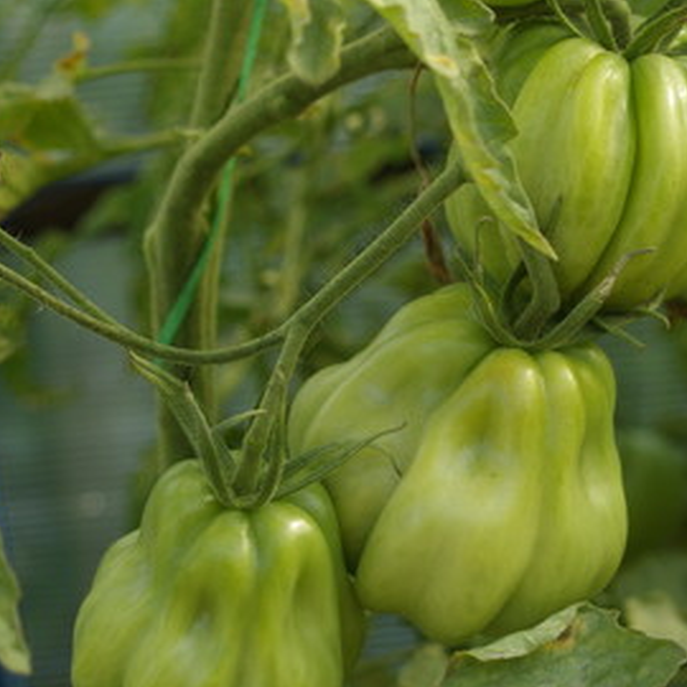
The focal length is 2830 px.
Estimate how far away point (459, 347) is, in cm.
79.3
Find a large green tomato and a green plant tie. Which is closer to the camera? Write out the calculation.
Large green tomato: at (471, 471), depth ≈ 77.3 cm
Green plant tie: at (220, 192), depth ≈ 88.2 cm
Compare the depths: 77.3 < 88.2
Closer to the camera: large green tomato
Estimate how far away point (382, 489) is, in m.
0.789
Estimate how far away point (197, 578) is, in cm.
75.0
